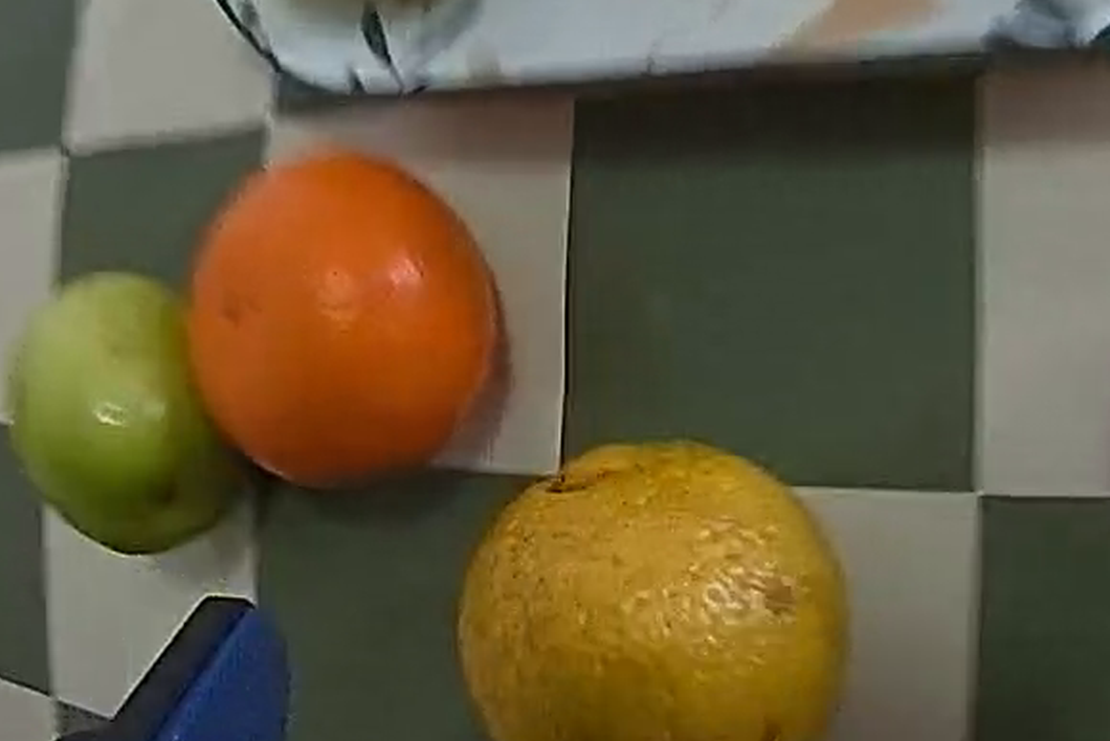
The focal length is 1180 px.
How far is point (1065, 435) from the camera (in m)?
0.194
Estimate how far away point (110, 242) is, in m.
0.274
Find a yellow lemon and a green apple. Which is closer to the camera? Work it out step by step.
Yellow lemon: pixel (655, 640), depth ≈ 15.8 cm
Green apple: pixel (113, 433), depth ≈ 20.9 cm
Depths: 15.8 < 20.9
Answer: yellow lemon
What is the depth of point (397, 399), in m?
0.198
